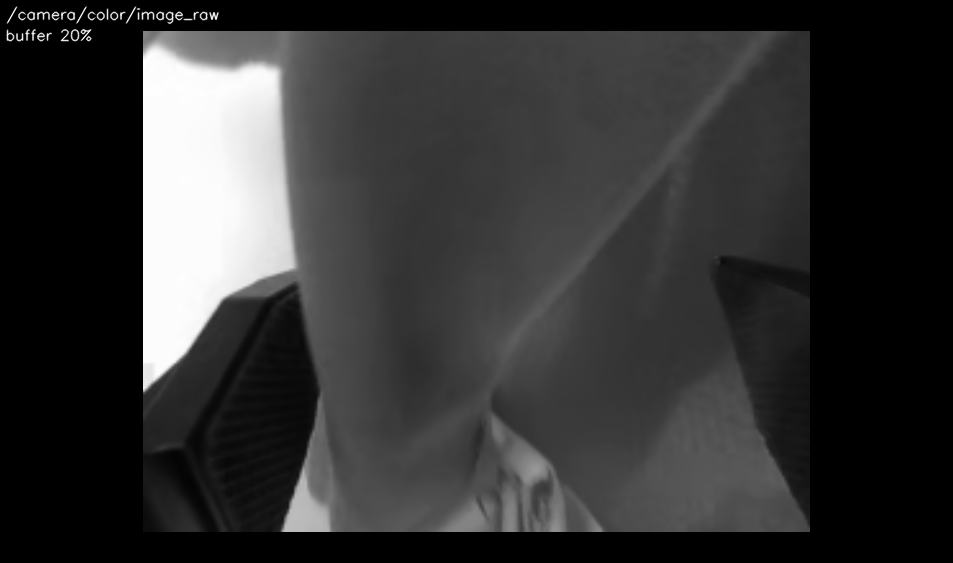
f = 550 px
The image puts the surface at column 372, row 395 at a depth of 7 centimeters.
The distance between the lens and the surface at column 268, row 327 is 7 centimeters.
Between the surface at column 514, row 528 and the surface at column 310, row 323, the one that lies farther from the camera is the surface at column 514, row 528.
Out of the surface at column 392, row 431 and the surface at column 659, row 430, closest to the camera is the surface at column 392, row 431.
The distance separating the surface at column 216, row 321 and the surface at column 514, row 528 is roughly 8 centimeters.
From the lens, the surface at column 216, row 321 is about 7 centimeters away.
